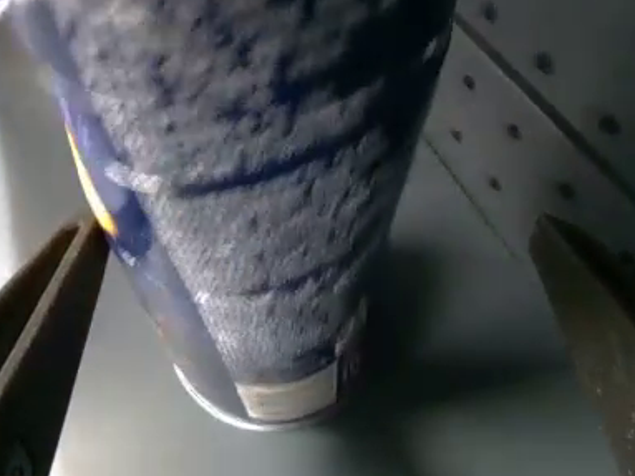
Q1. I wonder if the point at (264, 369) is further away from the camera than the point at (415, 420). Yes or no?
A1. no

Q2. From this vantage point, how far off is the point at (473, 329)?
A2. Its depth is about 7.2 inches.

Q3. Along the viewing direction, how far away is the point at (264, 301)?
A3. 4.0 inches, roughly.

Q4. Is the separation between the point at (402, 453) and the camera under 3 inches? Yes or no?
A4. no

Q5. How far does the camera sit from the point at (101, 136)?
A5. Roughly 2.8 inches from the viewpoint.

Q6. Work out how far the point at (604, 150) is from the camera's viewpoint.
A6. The camera is 5.5 inches from the point at (604, 150).

